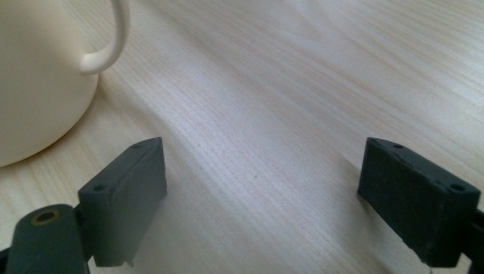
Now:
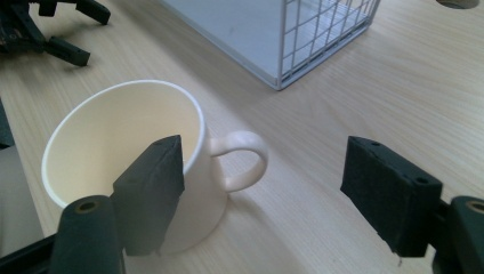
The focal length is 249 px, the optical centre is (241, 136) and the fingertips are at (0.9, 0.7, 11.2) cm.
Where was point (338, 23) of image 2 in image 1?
out of view
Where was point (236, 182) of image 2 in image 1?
[99, 59]
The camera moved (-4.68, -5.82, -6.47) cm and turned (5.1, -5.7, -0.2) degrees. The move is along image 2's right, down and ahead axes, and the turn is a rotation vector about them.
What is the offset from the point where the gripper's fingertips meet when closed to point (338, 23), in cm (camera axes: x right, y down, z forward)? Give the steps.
Same point in image 1: out of view, so can't triangulate
Estimated depth ≈ 28.8 cm
Right of the camera ≈ 11.3 cm
Down from the camera ≈ -13.2 cm
From the fingertips = (right, down, depth) − fingertips = (11.3, -13.2, 28.8) − (0.9, 0.7, 11.2) = (10.4, -13.9, 17.6) cm
Between the fingers? no
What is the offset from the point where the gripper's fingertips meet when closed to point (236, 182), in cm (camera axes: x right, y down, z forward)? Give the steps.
Same point in image 1: (99, 59)
Lens distortion: small
Corrected for the turn = (99, 59) rotated by (-5.1, 5.7, 0.2) degrees = (133, 85)
Disparity in x = 133 − 236 = -103 px
Pixels from centre = 133 − 241 = -108 px
Depth = (focal length × move right − pixels from centre × move ahead) ÷ disparity = (249 × (-4.68) − (-108) × (-6.47)) ÷ (-103) = (-1165.32 − 698.76) ÷ (-103) = -1864.08 ÷ (-103) = 18.1 cm
Right of the camera = (x − centre x) × depth ÷ focal length = (236 − 241) × 18.1 ÷ 249 = -0.4 cm
Down from the camera = (y − centre y) × depth ÷ focal length = (182 − 136) × 18.1 ÷ 249 = 3.3 cm
From the fingertips = (right, down, depth) − fingertips = (-0.4, 3.3, 18.1) − (0.9, 0.7, 11.2) = (-1.3, 2.6, 6.9) cm
Between the fingers? no
